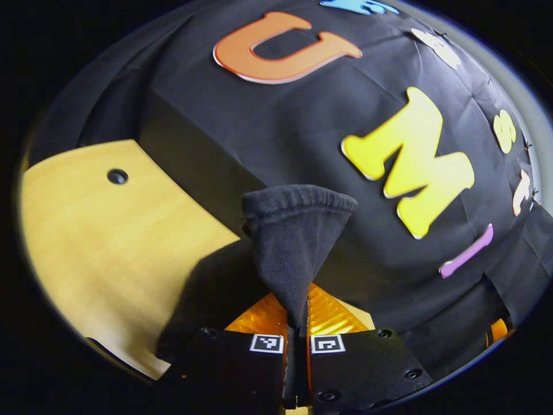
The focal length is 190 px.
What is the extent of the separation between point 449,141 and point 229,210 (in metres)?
0.590

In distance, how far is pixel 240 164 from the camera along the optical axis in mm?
371

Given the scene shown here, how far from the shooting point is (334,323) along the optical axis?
0.075 meters

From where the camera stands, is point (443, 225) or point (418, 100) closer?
point (418, 100)

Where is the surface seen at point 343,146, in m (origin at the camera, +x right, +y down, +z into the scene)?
(0.131, -0.142, 0.334)

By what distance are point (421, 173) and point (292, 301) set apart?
1.384ft

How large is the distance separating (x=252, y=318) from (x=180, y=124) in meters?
0.437

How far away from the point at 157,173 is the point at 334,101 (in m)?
0.456

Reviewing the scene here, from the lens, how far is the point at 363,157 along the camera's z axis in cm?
33.3

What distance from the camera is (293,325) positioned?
79 millimetres

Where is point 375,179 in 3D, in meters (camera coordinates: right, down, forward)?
(0.207, -0.068, 0.342)

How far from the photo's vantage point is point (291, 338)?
0.227 feet

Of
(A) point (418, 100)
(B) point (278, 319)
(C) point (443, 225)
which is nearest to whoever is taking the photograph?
(B) point (278, 319)

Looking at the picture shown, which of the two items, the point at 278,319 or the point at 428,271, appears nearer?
the point at 278,319

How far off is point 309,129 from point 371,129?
134mm

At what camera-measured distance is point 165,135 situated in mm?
358

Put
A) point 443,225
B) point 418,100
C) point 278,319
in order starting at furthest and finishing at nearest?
point 443,225 → point 418,100 → point 278,319

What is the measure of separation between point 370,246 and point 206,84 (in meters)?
0.592

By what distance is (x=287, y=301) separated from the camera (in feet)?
0.289

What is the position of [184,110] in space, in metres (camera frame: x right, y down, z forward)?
(-0.222, -0.249, 0.330)

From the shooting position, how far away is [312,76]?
29.5cm

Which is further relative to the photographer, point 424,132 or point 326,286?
point 326,286

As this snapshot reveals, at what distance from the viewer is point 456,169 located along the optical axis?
0.978 ft
